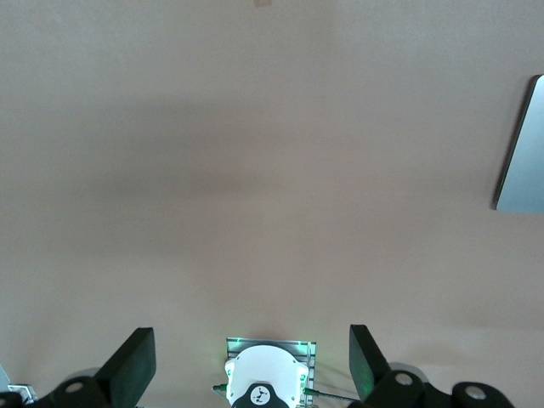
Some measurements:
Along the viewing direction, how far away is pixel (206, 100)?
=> 49.9cm.
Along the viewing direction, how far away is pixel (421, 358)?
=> 70.2cm.
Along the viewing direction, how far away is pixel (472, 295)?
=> 62.1cm.
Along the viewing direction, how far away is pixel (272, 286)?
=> 64.5cm.
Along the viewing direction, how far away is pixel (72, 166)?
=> 56.3cm.
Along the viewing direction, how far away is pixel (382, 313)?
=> 65.5cm.
